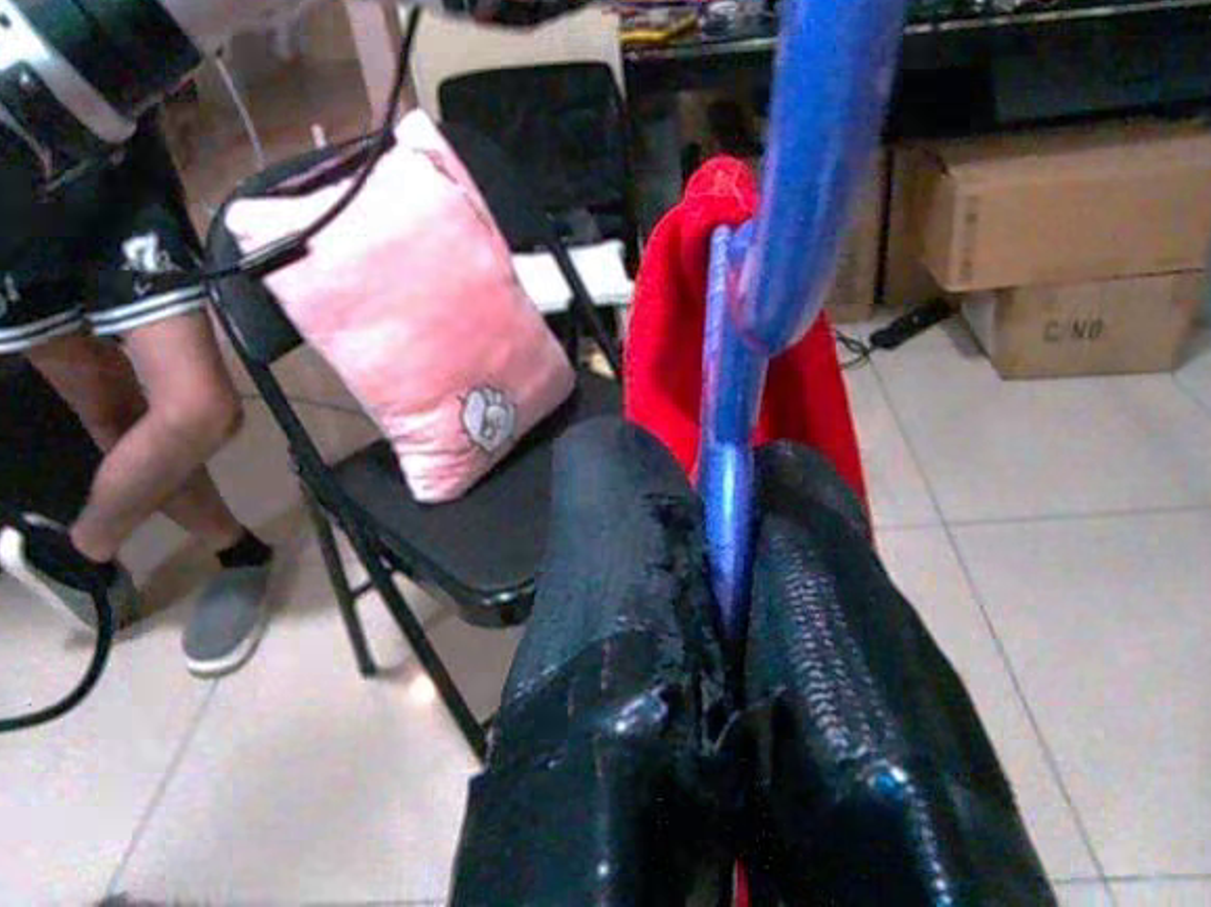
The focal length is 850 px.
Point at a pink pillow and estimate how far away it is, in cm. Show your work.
Position in the image: (405, 294)
Edges: (338, 373), (508, 254)
Size in pixels = √((508 − 338)² + (373 − 254)²) = 208 px
True size ≈ 22.7 cm
Depth = focal length × true size ÷ size in pixels = 850 × 22.7 ÷ 208 = 92.8 cm
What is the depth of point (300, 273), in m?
0.85
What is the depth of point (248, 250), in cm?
85.5
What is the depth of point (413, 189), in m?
0.91
